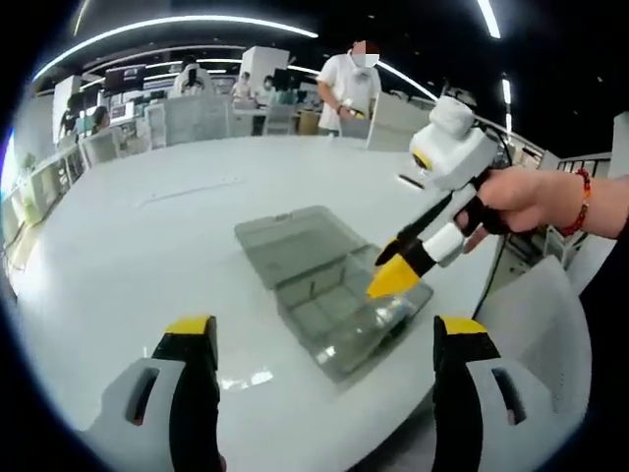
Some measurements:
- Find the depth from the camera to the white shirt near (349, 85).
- Its depth is about 130.8 centimeters.
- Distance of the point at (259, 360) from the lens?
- The point at (259, 360) sits about 17.6 centimeters away.
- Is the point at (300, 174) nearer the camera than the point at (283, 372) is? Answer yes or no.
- No
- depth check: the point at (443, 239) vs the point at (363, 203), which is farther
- The point at (363, 203) is farther.
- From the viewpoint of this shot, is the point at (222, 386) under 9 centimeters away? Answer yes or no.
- No
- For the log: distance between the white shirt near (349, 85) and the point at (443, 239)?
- approx 159.8 centimeters
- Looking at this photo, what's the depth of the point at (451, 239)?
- Looks like 15.0 centimeters.
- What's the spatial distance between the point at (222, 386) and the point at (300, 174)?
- ~56.7 centimeters
